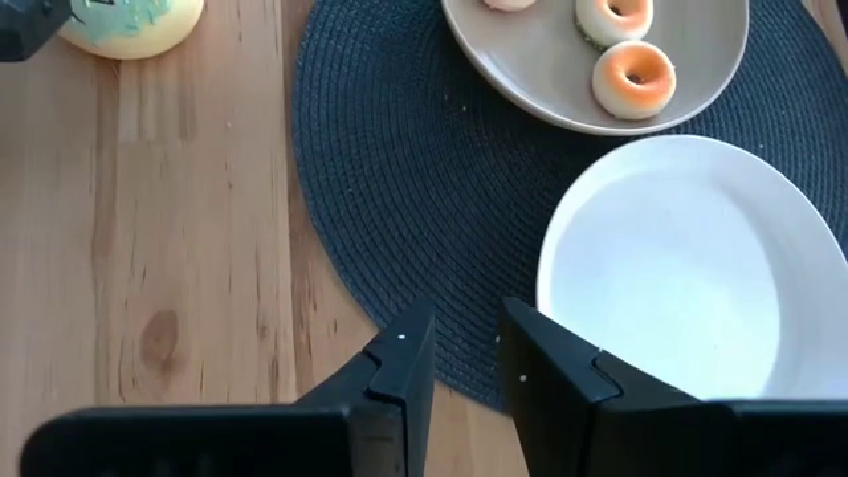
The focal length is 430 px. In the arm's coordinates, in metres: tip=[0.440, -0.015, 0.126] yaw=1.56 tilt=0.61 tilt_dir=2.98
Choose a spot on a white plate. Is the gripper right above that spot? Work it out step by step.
White plate: at (689, 280)
Spot straight below the gripper: (427, 330)
Error right in the image ≈ 0.159 m
Error up in the image ≈ 0.031 m
Image right, in the arm's axes = (cos(yaw), sin(yaw)) = (cos(1.56), sin(1.56)) = (0.011, 1.000)
Image up, in the arm's axes = (-sin(yaw), cos(yaw)) = (-1.000, 0.011)
Move = error right · image right + error up · image up = 0.159 · (0.011, 1.000) + 0.031 · (-1.000, 0.011) = (-0.029, 0.159) m
New position = tip + move = (0.440, -0.015) + (-0.029, 0.159) = (0.411, 0.144) m
Length of the move = √((-0.029)² + 0.159²) = 0.162 m
Lined up (within 0.02 m)? 0.162 ≥ 0.02, so no
